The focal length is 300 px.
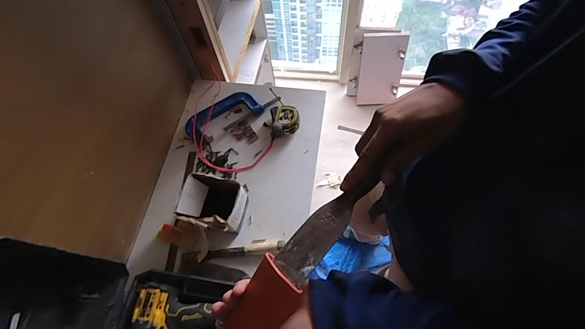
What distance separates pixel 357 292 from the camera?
0.29m

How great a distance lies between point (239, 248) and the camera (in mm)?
684

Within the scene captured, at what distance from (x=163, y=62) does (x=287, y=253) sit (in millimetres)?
708

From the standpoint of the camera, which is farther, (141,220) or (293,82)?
(293,82)

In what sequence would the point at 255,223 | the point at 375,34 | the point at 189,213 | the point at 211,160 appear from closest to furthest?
the point at 189,213, the point at 255,223, the point at 211,160, the point at 375,34

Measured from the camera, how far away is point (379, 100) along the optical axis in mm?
1792

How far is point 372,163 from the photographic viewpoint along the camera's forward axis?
0.32m

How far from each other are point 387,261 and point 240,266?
36.13 inches

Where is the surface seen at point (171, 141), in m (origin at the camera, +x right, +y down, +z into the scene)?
(-0.338, -0.064, 0.830)

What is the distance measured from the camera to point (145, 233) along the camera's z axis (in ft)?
2.38

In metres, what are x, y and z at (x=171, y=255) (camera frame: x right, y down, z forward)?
(-0.283, 0.212, 0.694)

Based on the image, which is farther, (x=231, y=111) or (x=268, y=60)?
(x=268, y=60)

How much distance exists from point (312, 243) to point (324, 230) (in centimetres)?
1.9

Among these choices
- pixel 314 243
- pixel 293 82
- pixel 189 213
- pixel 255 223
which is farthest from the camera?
pixel 293 82

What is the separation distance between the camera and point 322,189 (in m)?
1.57

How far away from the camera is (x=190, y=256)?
692mm

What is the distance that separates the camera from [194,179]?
66.4 cm

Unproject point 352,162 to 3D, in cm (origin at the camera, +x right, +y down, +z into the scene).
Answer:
(33.6, -1.3, 166.9)

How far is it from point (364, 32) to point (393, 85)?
1.151 feet

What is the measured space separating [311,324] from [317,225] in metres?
0.10

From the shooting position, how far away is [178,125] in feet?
2.78

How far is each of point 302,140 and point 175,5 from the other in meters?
0.47
